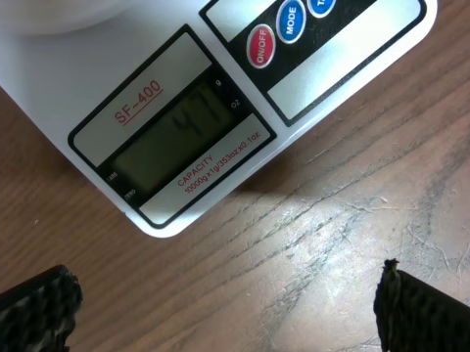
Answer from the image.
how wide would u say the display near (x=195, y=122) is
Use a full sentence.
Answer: The breadth of the display near (x=195, y=122) is about 0.9in.
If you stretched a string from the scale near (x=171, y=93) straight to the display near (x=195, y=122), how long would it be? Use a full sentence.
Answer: The Euclidean distance from the scale near (x=171, y=93) to the display near (x=195, y=122) measures 0.6in.
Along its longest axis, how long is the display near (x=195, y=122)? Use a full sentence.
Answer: At full length, the display near (x=195, y=122) measures close to 2.0in.
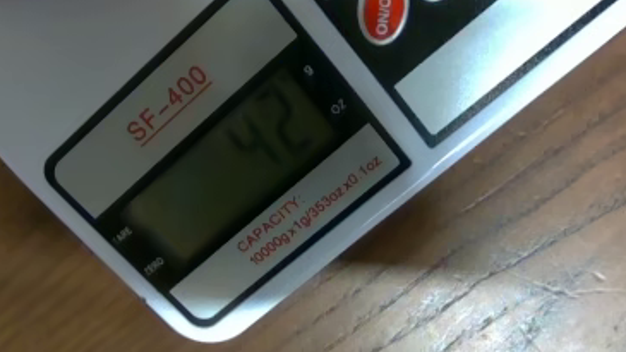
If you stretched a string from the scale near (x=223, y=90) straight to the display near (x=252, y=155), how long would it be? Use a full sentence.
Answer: The Euclidean distance from the scale near (x=223, y=90) to the display near (x=252, y=155) measures 0.6in.
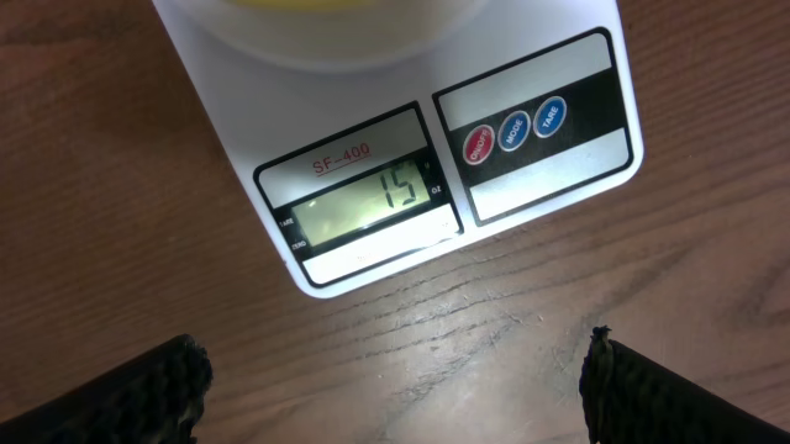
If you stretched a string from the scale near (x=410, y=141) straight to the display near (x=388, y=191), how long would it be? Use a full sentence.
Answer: The Euclidean distance from the scale near (x=410, y=141) to the display near (x=388, y=191) measures 0.8in.
